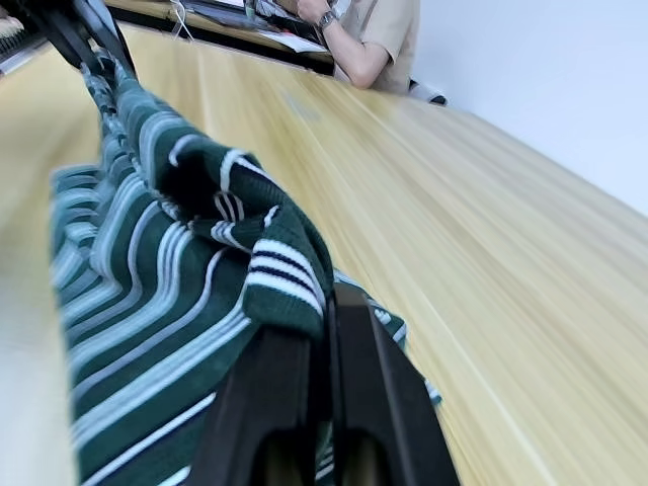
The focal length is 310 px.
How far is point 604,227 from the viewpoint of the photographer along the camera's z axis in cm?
47.8

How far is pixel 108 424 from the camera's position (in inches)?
5.11

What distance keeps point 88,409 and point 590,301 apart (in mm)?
414

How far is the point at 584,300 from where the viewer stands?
1.016 ft

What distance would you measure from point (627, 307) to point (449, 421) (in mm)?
287

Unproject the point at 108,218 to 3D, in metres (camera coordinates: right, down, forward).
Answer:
(-0.132, -0.027, 0.189)

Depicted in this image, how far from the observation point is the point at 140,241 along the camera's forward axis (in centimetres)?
17.7

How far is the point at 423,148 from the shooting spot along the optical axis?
569 millimetres

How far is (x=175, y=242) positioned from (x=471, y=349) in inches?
8.34

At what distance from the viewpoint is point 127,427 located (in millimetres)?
130

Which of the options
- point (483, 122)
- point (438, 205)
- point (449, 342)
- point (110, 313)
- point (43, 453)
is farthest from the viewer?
point (483, 122)

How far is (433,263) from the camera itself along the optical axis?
29.8cm

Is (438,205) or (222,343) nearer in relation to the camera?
(222,343)

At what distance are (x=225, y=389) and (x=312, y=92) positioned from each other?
2.444ft

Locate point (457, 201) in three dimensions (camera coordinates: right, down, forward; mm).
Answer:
(182, -82, 419)

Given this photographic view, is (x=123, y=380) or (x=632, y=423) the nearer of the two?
(x=123, y=380)

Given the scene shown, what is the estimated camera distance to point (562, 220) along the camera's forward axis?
0.459 meters
